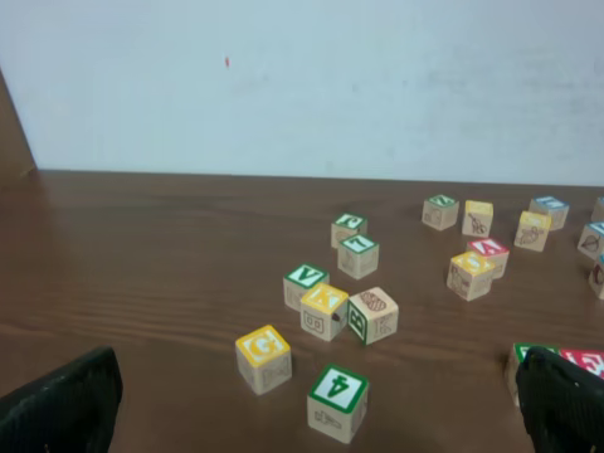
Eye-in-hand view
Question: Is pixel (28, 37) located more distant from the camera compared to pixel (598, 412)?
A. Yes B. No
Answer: A

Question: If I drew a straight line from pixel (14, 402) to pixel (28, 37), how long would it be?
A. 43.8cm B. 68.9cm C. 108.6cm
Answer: B

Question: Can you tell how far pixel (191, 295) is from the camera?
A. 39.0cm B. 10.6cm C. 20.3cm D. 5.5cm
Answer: A

